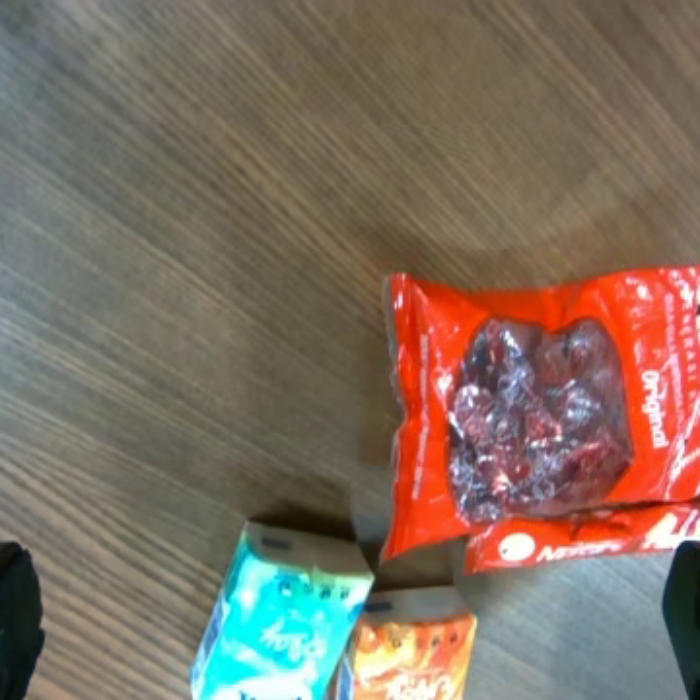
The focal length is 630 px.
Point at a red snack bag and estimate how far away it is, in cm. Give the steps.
Location: (572, 385)
Edge pixels: (589, 280), (598, 504)
Size in the image = √((598 − 589)² + (504 − 280)²) = 224 px
Real size ≈ 8.6 cm
Depth = focal length × real size / size in the image = 630 × 8.6 / 224 = 24.2 cm
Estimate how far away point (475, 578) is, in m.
0.293
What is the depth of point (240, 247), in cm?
21.7
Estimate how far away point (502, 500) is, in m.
0.229
